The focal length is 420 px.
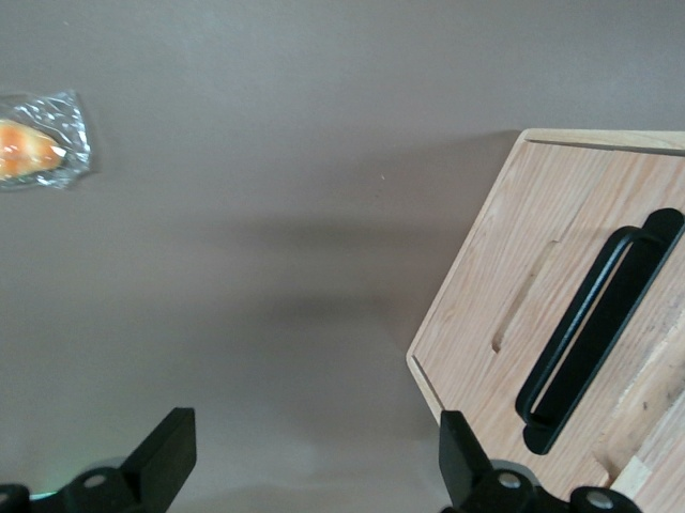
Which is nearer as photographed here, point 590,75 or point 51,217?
point 51,217

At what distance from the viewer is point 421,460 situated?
663 mm

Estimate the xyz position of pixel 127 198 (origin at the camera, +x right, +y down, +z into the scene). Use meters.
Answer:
(-0.241, -0.071, 0.457)

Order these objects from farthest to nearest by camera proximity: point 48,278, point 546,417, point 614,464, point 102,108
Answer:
point 48,278
point 102,108
point 546,417
point 614,464

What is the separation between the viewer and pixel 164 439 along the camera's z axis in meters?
0.122

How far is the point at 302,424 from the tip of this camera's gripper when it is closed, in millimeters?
474

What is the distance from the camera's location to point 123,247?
473 millimetres

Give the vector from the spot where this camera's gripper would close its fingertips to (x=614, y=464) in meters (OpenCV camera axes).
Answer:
(0.187, 0.079, 0.104)

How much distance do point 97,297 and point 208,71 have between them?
28.9cm

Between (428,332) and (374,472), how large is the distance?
0.881ft

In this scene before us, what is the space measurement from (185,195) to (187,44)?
0.510 ft

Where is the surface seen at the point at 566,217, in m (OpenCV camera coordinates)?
(0.207, -0.042, 0.386)

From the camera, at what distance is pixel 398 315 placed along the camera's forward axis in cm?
56.8

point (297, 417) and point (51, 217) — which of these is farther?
point (297, 417)

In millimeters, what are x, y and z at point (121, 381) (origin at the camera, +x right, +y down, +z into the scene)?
(-286, 151, 526)

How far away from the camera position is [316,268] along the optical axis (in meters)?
0.525

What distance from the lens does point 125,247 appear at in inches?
18.65

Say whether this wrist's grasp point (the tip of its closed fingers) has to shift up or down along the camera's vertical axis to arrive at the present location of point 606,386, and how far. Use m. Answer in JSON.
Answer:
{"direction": "down", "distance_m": 0.035}

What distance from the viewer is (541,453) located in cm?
31.6

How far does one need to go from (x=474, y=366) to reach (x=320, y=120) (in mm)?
318

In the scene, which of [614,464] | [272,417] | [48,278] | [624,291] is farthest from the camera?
[272,417]

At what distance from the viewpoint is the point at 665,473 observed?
24.5cm

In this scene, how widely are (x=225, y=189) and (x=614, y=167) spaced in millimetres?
386

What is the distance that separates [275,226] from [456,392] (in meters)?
0.280

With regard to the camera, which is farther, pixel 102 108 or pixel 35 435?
pixel 35 435

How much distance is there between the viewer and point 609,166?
1.163 ft

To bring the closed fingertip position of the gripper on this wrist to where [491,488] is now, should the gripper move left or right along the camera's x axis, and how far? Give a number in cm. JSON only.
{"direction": "right", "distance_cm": 4.7}
